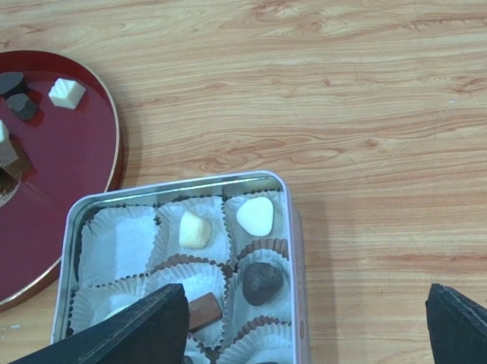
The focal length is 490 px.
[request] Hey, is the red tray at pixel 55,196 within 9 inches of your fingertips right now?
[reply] No.
